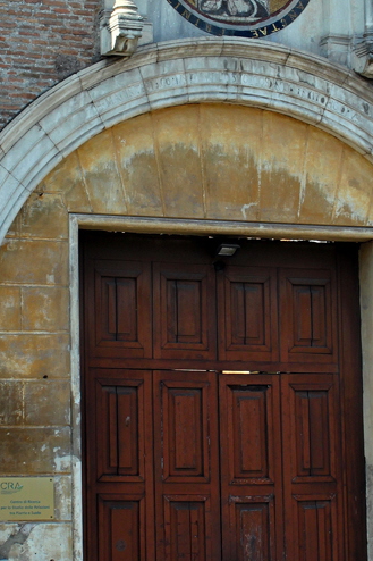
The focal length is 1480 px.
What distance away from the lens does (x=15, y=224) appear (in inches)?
405

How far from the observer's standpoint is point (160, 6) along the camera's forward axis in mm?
10793

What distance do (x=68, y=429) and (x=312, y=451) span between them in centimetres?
202

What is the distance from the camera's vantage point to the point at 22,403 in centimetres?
1012

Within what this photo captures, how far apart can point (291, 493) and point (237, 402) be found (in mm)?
796

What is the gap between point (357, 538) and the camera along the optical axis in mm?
11141

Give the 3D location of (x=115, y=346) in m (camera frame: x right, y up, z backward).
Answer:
(-0.52, -0.48, -10.69)

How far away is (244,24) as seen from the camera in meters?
11.0

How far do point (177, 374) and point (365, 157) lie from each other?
7.24 feet

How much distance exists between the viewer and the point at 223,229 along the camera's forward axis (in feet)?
35.5

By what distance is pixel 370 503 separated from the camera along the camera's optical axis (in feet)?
36.5

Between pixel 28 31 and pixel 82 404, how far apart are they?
2672 millimetres

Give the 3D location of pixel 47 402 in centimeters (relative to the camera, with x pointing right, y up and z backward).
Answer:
(-96, -84, -1018)

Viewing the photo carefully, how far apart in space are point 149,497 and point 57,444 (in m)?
0.92

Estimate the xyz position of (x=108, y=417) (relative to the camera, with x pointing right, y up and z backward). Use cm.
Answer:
(-56, -98, -1063)

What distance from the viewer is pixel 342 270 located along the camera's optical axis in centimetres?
1142

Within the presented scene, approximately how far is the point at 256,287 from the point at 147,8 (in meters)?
2.23

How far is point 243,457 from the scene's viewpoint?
1097 cm
